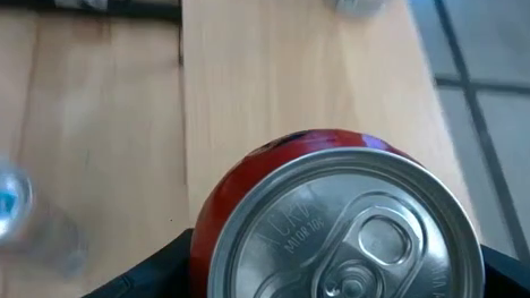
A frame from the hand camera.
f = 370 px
Please estimate the fingertips' distance from the can at (0,222).
Something like 7.4 inches.
